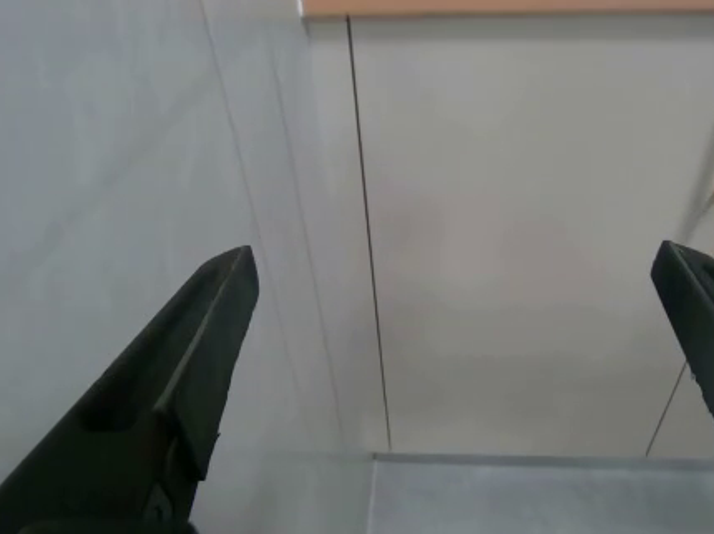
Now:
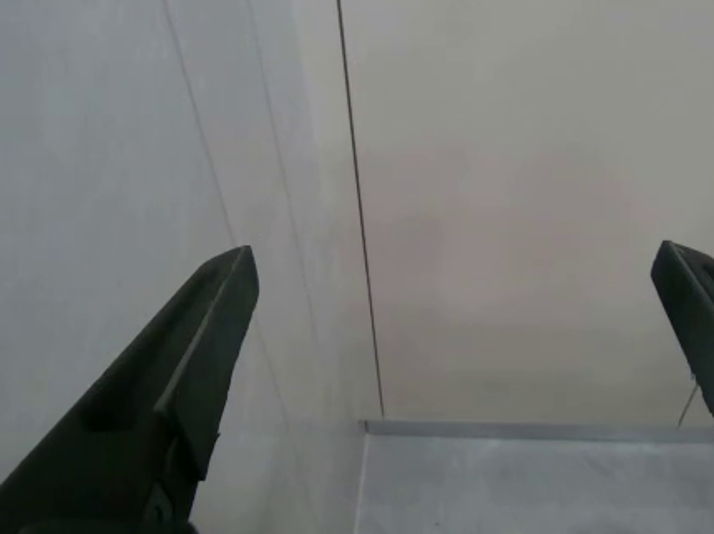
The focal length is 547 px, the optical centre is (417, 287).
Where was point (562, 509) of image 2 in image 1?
[548, 529]
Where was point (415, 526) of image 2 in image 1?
out of view
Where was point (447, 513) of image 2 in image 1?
[448, 533]
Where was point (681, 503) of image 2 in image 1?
[653, 523]
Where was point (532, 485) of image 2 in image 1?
[522, 507]
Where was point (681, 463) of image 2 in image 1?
[654, 487]
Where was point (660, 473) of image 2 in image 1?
[635, 496]
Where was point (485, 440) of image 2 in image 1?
[482, 467]
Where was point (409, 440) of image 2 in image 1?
[414, 467]
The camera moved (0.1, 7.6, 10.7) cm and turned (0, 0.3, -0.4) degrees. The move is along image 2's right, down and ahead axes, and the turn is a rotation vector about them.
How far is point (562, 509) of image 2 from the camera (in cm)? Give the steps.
Same point in image 1: (548, 529)
Lens distortion: small
Without the rotation = (548, 529) rotated by (0, -0.3, 0.4) degrees = (543, 530)
Disparity in y = 530 - 509 = 21 px
Pixels from centre = 530 - 287 = 243 px
Depth = (focal length * move down - pixels from centre * move ahead) / disparity = (547 * 7.6 - 243 * 10.7) / 21 = (4157.2 - 2600.1) / 21 = 1557.1 / 21 = 74.1 cm
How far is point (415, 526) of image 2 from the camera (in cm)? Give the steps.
Same point in image 1: out of view, so can't triangulate
Depth ≈ 71.4 cm
